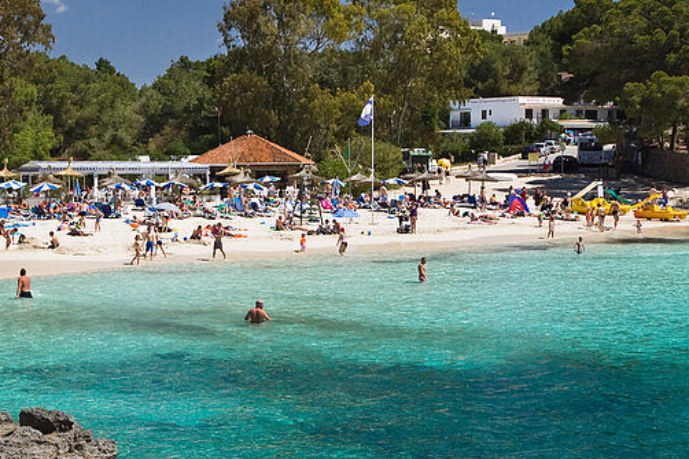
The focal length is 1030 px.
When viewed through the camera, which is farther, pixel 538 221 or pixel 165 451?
pixel 538 221

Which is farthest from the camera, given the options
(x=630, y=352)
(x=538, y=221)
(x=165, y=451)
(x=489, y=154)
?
(x=489, y=154)

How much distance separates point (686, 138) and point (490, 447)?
62.9 metres

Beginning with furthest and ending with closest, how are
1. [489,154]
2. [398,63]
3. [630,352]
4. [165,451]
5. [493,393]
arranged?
[489,154] → [398,63] → [630,352] → [493,393] → [165,451]

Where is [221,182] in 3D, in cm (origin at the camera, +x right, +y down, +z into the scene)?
(-700, -269, 5831)

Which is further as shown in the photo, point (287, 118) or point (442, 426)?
point (287, 118)

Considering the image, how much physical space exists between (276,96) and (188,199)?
15044mm

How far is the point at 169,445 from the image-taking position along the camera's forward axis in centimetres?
1383

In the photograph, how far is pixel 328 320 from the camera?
2467cm

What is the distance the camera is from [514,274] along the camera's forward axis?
116 feet

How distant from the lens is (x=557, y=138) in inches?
3139

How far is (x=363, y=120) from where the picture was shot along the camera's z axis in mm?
53599

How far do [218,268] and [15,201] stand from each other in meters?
20.0

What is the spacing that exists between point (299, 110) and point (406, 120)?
785 cm

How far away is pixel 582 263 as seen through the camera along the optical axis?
3842 centimetres

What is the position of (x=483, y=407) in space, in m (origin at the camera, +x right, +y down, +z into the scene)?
(2.15, 2.77, 16.25)

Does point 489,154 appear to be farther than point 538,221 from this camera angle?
Yes

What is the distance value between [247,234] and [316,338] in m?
22.5

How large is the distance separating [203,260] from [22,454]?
2556 cm

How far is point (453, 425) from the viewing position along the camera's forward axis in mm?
15108

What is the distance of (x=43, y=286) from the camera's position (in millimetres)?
30494

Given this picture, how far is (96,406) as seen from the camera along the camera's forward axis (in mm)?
15990

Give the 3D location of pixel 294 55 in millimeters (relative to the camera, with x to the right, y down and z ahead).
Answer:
(-3169, -10766, 64410)
